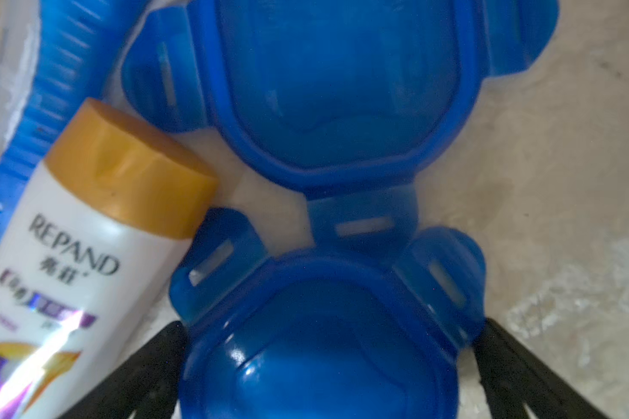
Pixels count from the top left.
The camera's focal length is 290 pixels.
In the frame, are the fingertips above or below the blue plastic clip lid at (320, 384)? above
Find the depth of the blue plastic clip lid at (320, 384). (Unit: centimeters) ~7.8 centimetres
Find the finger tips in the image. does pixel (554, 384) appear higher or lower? lower
